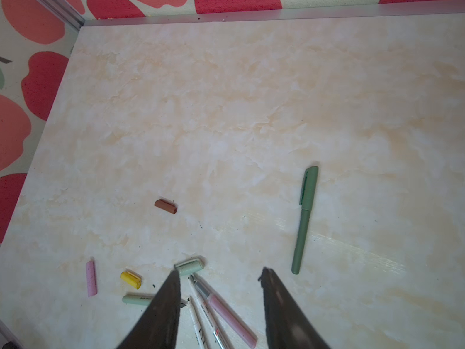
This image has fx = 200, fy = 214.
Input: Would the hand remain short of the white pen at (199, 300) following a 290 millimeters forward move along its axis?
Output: no
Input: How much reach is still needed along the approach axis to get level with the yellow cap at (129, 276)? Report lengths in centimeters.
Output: 16.7 centimeters
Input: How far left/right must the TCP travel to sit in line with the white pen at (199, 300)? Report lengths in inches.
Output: 1.2 inches to the left
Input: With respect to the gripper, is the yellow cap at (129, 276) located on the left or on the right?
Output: left
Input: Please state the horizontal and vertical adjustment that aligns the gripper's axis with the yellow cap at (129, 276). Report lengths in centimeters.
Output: 15.8 centimeters to the left / 22.8 centimeters down
